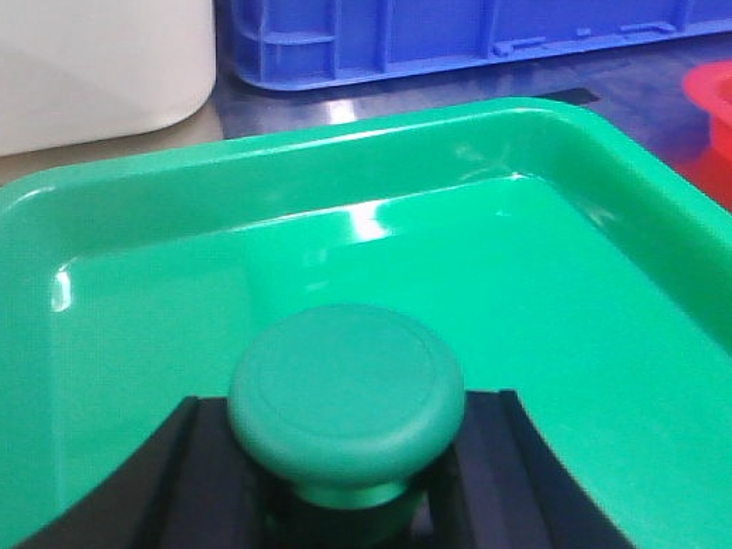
How far away does the point at [708, 391] sit from the point where this was shot, in centimeters? Reply in plain English. 22.6 cm, roughly.
Please report the distance between the lens and the round green plastic button at [344, 388]. Measure in centimeters. Reply in plain English. If something is missing from the image, reply 'can't see it'. Approximately 10.3 cm.
I'm trying to figure out if the point at [532, 155] or the point at [679, 24] is closer to the camera. Which? Reply in plain English. The point at [532, 155] is nearer the lens.
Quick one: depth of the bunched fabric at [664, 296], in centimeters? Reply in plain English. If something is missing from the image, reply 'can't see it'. can't see it
